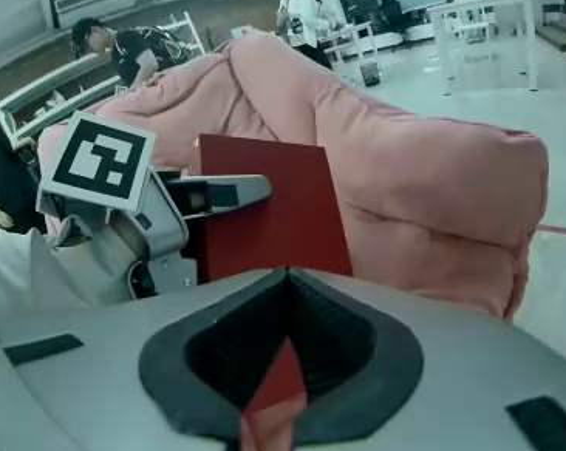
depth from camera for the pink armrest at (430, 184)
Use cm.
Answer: 28.6 centimeters
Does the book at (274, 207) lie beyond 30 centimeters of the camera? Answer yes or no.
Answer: No
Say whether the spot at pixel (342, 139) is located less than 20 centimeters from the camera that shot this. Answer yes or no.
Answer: No
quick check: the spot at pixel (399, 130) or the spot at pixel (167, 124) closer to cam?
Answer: The spot at pixel (399, 130)
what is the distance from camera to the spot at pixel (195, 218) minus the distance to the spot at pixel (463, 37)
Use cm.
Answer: -170.2 centimeters
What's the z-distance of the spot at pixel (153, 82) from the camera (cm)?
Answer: 44.9 centimeters
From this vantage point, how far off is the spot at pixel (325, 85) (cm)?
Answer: 40.9 centimeters
